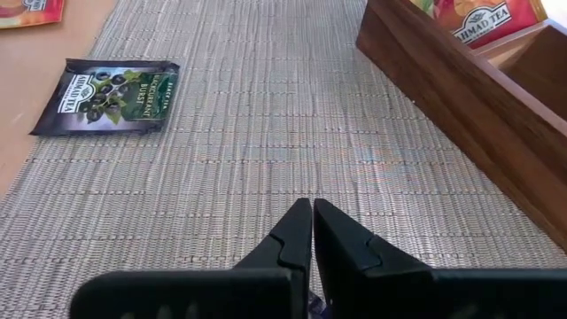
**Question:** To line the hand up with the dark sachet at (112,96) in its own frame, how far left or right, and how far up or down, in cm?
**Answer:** 12.7 to the left, 3.0 up

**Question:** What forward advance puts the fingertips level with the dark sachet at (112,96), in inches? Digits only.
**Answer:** 3.7

